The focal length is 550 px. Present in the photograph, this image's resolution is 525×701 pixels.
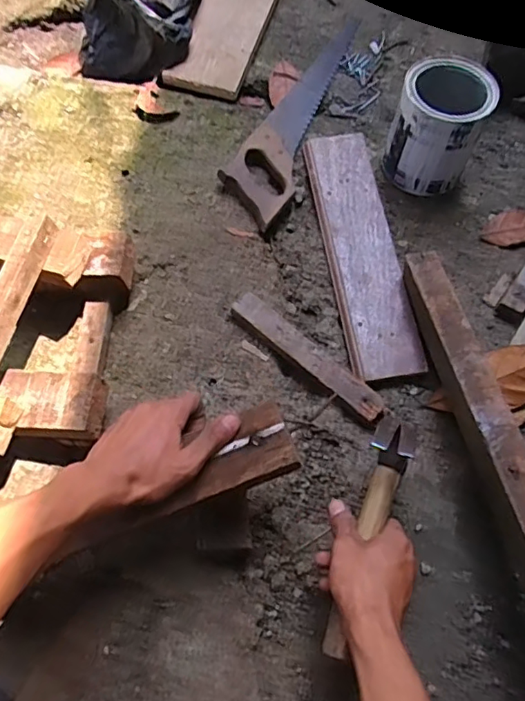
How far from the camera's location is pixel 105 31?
82.0 centimetres

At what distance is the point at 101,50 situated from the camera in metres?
0.829

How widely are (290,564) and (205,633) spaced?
107 mm

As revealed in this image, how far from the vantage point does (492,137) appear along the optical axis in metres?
0.779

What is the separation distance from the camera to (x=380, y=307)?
66.3cm

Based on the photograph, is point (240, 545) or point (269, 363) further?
point (269, 363)

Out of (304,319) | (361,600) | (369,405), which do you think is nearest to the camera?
(361,600)

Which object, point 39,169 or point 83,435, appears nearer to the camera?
point 83,435

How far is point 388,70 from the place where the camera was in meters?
0.838

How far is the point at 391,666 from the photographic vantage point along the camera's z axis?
1.244 feet

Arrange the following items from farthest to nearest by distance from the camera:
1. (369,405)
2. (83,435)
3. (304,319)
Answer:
(304,319) → (369,405) → (83,435)

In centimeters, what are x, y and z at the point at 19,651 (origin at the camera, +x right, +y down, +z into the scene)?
(-24.1, 29.8, 54.7)

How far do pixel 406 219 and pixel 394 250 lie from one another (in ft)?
0.200

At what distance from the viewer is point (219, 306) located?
0.674 meters

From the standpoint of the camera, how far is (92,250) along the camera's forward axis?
2.029 feet

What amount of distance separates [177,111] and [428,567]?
0.671 m

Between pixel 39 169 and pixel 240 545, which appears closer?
pixel 240 545

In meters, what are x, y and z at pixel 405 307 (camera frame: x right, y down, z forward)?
(0.172, -0.052, 0.662)

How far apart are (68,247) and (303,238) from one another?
0.299 metres

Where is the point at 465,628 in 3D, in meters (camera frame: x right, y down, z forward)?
(0.200, 0.274, 0.545)

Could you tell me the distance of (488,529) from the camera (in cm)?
58.0

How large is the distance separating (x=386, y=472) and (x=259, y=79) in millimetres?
615

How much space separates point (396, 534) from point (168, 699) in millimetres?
267
